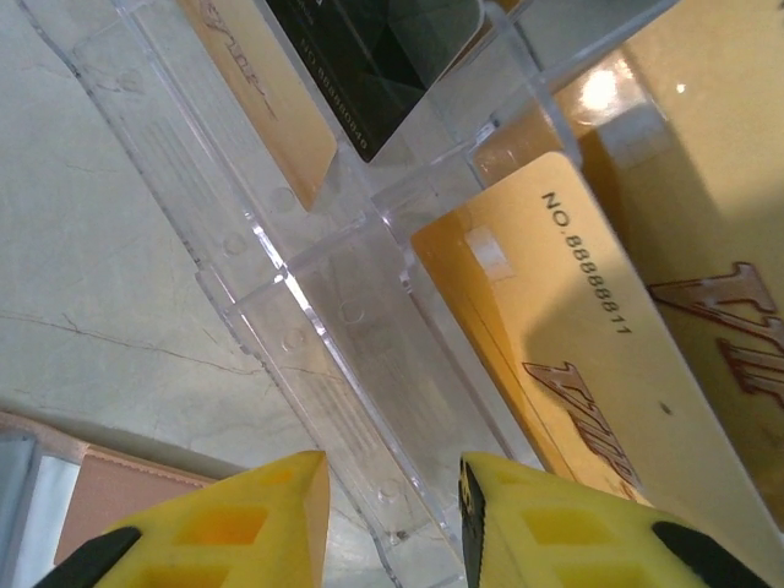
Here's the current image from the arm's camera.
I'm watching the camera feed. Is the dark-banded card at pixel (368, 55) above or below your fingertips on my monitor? In the photo, the dark-banded card at pixel (368, 55) is above the fingertips.
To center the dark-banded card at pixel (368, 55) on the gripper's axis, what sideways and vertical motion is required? To center the dark-banded card at pixel (368, 55) on the tool axis, the gripper moves 0.5 cm to the left and 7.3 cm up.
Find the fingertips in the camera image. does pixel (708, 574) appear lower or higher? Pixel (708, 574) is lower in the camera image.
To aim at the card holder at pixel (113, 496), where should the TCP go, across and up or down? 9.7 cm to the left and 6.3 cm down should do it.
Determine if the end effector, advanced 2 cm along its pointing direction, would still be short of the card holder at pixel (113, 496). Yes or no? Yes.
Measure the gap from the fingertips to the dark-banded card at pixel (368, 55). Close to 7.7 cm.
